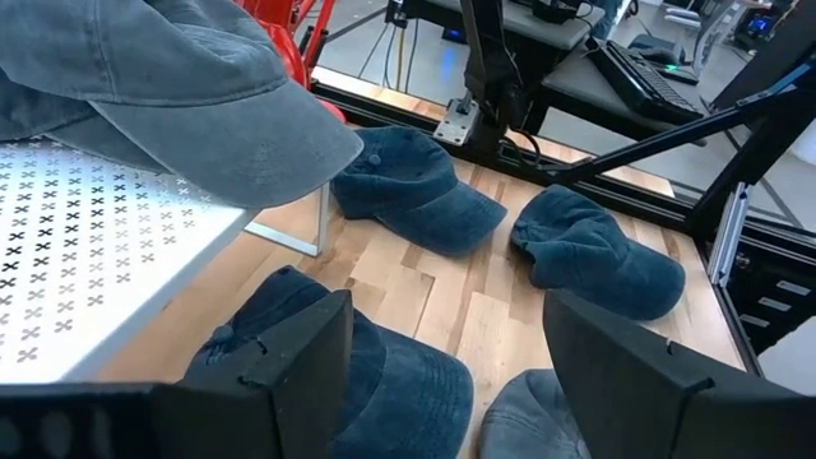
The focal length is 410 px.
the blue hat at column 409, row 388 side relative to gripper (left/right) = left
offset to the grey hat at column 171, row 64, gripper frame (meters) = left 0.146, then up 0.066, then forward 0.152
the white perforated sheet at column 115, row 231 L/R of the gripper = left
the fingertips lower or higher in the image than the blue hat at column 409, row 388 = higher
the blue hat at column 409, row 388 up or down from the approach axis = down
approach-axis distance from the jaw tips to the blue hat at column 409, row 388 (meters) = 0.158
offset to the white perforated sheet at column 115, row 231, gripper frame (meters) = left 0.176, then down 0.021, then forward 0.118
